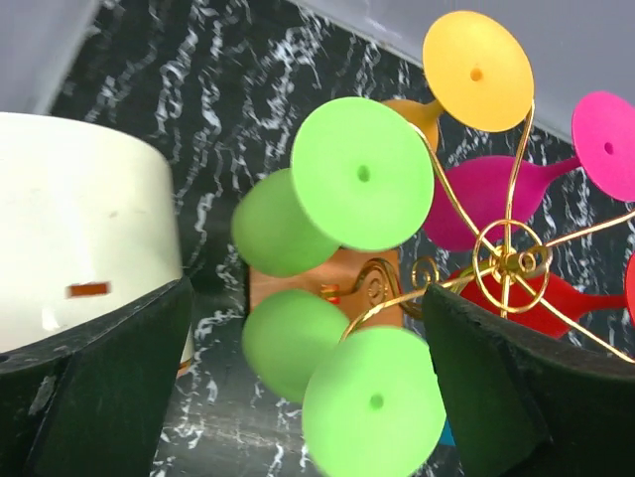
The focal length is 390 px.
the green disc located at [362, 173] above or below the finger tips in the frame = above
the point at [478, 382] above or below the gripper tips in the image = below
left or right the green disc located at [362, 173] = right
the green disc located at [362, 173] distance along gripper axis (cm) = 6.6
